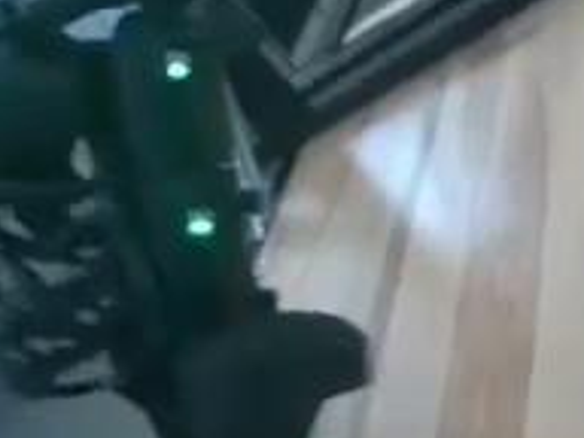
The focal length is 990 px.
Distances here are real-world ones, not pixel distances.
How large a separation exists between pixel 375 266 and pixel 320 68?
0.940 feet

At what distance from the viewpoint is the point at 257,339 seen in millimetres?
343

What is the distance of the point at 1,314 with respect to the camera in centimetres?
36.1

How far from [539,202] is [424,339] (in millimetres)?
89

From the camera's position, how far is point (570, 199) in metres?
0.460

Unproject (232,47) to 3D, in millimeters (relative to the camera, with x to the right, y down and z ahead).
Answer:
(-21, -67, 412)

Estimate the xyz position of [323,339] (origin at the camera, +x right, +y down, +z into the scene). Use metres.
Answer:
(0.012, 0.042, 0.346)

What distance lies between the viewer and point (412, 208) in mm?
569

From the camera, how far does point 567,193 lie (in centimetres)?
46.2

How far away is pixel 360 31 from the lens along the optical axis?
2.678ft

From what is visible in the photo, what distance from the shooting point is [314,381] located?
1.121 ft

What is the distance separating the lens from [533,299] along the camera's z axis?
0.420 m

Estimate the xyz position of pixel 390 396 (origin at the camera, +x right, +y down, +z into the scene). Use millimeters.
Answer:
(45, 80, 443)

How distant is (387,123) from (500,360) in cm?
31.1

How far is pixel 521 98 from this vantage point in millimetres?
572
